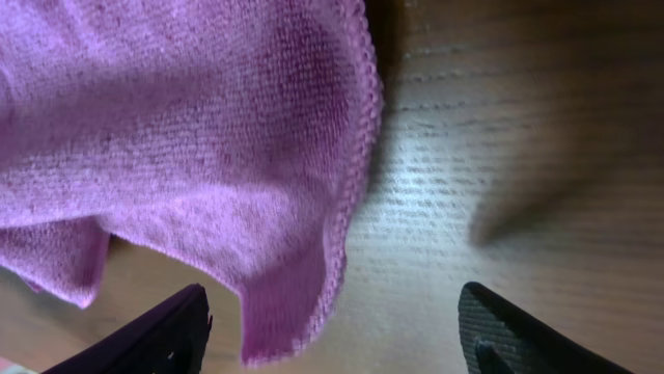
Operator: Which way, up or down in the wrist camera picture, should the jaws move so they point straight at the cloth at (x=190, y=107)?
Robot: Up
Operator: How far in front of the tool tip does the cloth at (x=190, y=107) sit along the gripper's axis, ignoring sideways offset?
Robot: Roughly 22 mm
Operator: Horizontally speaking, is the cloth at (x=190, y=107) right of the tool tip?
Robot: No
